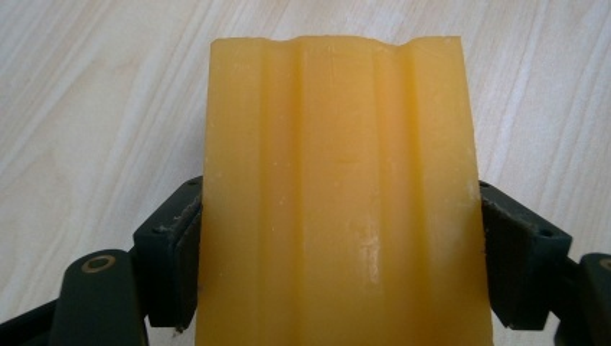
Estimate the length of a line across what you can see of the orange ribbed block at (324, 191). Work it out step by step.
Physical size ≈ 6.8 cm
Edges: (203, 191), (479, 191)
Size in the image = 479 - 203 = 276 px
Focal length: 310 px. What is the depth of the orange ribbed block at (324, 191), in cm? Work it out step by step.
Depth = focal length · physical size / size in the image = 310 · 6.8 / 276 = 7.6 cm
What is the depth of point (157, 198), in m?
0.13
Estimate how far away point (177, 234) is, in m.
0.07
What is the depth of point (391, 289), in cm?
7.3
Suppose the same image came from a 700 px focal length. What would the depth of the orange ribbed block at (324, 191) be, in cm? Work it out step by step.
Depth = focal length · physical size / size in the image = 700 · 6.8 / 276 = 17.2 cm
